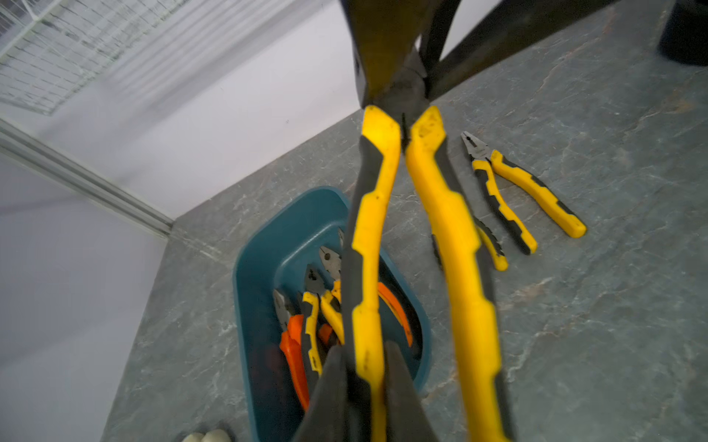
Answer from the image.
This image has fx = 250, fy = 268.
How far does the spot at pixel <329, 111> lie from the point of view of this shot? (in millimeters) Approximately 509mm.
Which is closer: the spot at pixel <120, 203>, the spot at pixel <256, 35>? The spot at pixel <256, 35>.
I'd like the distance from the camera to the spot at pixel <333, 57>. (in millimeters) Approximately 446mm.
